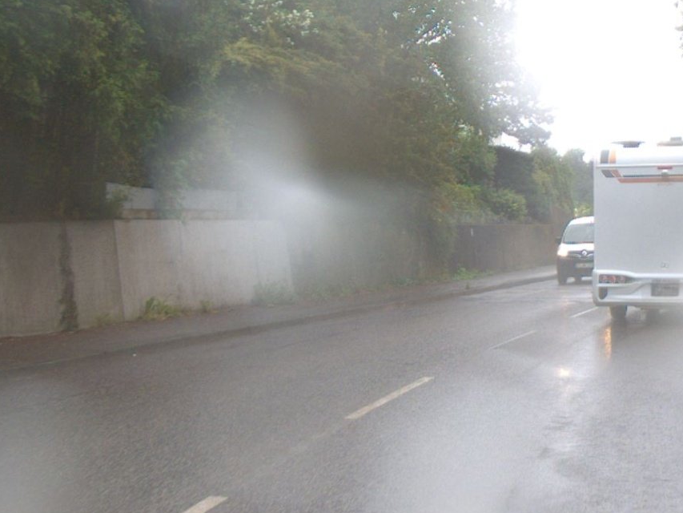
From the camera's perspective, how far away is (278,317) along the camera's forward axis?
779 inches

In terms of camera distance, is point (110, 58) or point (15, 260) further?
point (15, 260)

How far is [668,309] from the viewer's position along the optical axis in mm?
18662

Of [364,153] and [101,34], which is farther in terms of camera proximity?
[364,153]

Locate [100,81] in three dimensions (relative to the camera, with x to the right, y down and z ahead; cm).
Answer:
(-280, -196, 1543)

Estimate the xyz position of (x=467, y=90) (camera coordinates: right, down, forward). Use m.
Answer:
(2.96, -3.73, 30.28)

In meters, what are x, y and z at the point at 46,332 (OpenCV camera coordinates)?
(-3.84, 0.94, 17.46)

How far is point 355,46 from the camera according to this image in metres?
29.8

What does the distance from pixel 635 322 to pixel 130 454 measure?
11.5 meters

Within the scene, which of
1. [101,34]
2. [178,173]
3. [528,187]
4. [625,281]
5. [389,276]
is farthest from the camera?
[528,187]

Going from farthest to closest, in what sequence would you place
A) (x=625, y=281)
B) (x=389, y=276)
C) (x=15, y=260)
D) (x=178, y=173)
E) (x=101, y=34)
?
(x=389, y=276), (x=178, y=173), (x=625, y=281), (x=15, y=260), (x=101, y=34)

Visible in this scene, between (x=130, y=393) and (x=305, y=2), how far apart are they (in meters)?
17.6

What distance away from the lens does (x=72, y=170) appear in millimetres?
20297

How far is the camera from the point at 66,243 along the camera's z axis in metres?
18.2

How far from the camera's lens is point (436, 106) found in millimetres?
33679

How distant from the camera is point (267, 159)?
85.0 feet

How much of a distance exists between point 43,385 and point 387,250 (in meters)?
19.4

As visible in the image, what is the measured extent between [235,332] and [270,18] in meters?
10.4

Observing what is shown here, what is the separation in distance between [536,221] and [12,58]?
119ft

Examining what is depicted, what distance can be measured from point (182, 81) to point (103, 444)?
8.79m

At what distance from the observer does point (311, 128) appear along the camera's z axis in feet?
85.2

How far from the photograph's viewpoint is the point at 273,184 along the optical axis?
25.6 metres

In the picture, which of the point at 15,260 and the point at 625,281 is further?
the point at 625,281
